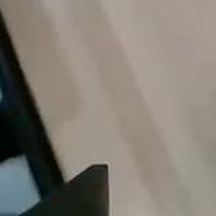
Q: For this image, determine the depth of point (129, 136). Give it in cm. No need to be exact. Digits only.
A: 27
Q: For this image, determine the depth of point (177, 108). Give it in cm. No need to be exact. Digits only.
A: 25
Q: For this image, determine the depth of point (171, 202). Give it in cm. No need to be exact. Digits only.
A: 26
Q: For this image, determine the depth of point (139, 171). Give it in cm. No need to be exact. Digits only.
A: 27
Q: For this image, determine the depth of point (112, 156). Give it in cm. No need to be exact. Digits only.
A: 28
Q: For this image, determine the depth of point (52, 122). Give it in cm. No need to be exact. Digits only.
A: 32
